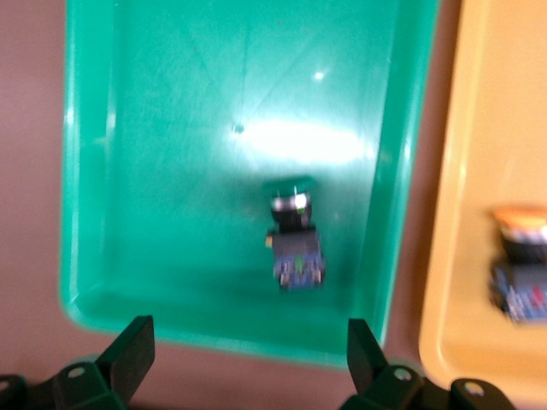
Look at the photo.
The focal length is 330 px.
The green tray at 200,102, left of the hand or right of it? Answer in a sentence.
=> With the gripper as reference, the green tray at 200,102 sits to the left.
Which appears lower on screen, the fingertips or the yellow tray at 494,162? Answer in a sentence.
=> The fingertips are lower in the 2D image.
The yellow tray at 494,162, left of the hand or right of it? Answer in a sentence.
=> With the gripper as reference, the yellow tray at 494,162 sits to the right.
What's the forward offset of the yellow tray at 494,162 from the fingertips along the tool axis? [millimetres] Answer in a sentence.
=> In the pointing direction, the distance still to close between the jaws and the yellow tray at 494,162 is 84 mm.
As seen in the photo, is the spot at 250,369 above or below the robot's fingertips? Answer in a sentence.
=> The spot at 250,369 appears below the robot's fingertips in the photo.
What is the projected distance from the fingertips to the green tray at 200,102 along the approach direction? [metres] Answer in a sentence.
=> Only counting the approach direction, the green tray at 200,102 is forward of the fingertip plane by 0.105 m.
